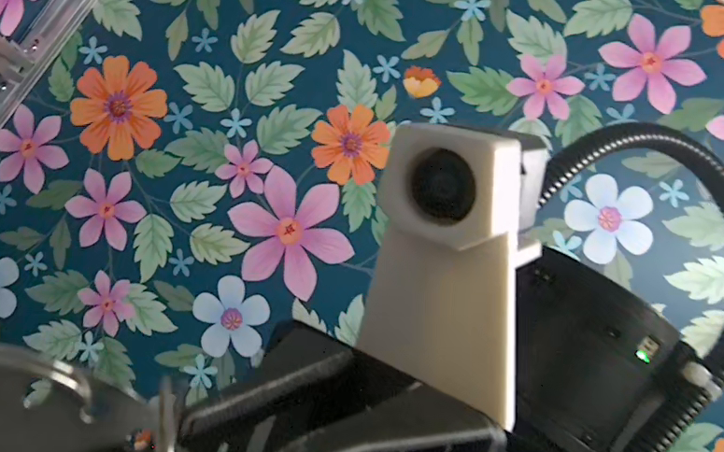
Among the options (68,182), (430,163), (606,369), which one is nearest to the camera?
(430,163)

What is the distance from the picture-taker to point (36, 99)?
686 millimetres

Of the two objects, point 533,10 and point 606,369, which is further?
point 533,10

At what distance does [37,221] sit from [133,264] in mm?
128

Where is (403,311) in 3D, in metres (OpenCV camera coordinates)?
(0.010, 0.024, 0.215)

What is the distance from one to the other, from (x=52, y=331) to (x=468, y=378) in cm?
63.0

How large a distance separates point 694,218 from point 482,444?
0.700m

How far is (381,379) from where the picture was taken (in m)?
0.207

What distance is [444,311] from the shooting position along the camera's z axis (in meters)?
0.211

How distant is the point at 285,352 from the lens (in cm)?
19.7

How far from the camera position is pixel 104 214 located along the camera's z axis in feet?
2.308

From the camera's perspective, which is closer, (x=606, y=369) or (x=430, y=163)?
(x=430, y=163)

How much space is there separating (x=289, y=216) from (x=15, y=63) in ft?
1.168

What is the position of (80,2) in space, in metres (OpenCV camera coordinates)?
(-0.332, -0.249, 0.673)

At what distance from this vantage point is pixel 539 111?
0.784 meters

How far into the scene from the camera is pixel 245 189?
0.731 m

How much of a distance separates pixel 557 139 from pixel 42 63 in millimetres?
597

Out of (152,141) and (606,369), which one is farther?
(152,141)

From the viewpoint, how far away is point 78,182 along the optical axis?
27.45 inches

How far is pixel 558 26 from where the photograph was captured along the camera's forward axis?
786 millimetres

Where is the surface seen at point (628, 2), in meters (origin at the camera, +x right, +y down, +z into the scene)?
(0.282, -0.240, 0.798)

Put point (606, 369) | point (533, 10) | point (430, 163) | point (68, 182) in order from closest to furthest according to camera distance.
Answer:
1. point (430, 163)
2. point (606, 369)
3. point (68, 182)
4. point (533, 10)

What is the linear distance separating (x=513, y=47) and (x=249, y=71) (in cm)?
29.9
